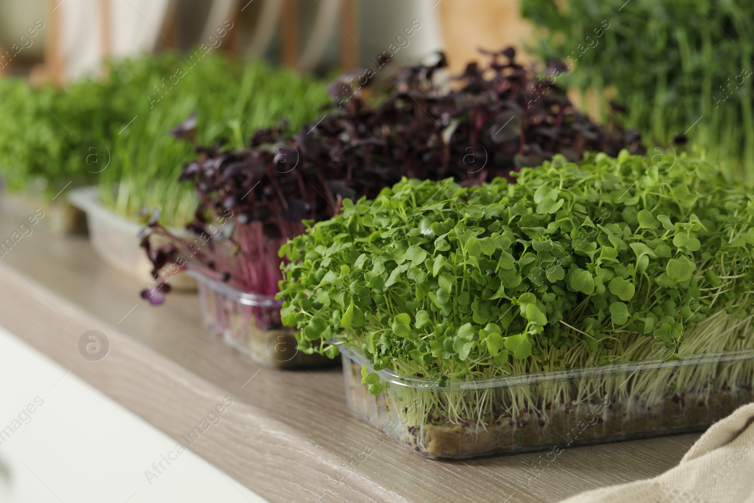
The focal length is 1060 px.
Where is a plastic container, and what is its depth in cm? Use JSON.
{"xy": [250, 324], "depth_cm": 65.5}
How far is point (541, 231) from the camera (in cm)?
52.4
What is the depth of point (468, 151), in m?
0.685
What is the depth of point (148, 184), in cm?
85.2
